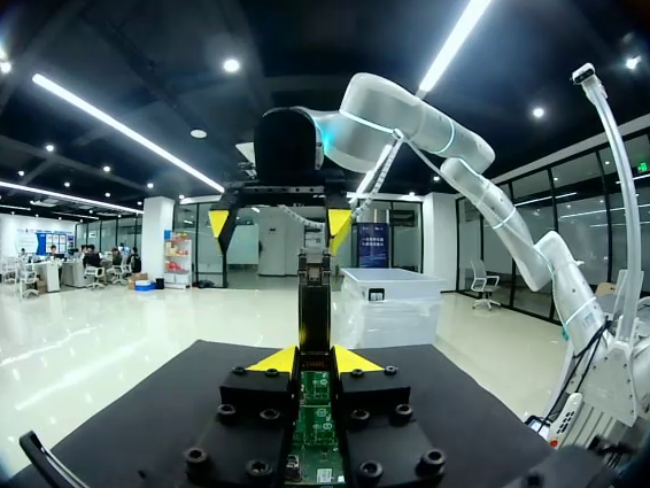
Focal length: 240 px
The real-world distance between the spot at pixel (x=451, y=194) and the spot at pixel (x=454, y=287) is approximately 2.22 m.
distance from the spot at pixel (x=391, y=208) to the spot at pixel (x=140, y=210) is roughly 6.47 m
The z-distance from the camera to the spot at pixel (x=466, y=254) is 4.89 m.
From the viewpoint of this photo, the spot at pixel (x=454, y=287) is 4.91 m away.
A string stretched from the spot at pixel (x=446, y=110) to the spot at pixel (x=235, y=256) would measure 5.01 m.
